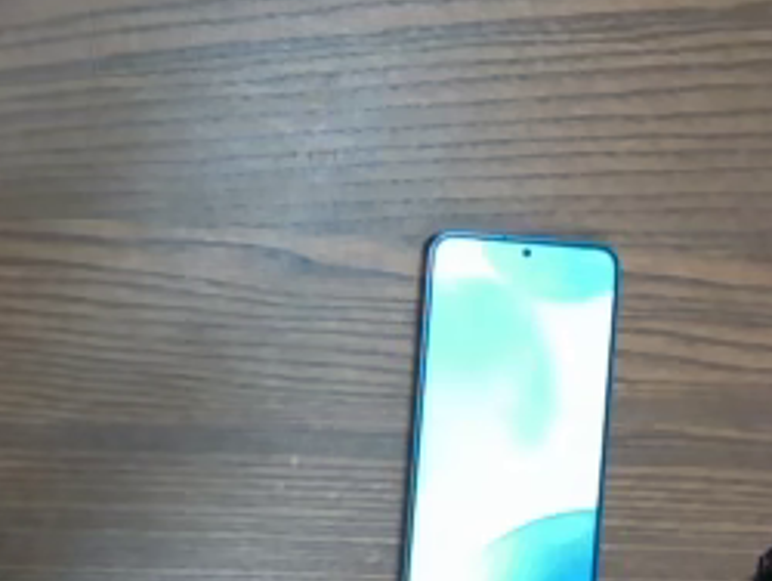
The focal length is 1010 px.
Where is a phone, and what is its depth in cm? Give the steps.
Pixel: (520, 295)
Edge pixels: (415, 441), (606, 455)
Size in the image = √((606 - 415)² + (455 - 441)²) = 192 px
Real size ≈ 7.5 cm
Distance from the camera = focal length · real size / size in the image = 1010 · 7.5 / 192 = 39.5 cm
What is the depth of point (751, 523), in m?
0.40
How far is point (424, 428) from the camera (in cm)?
37.4
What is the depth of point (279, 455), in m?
0.37
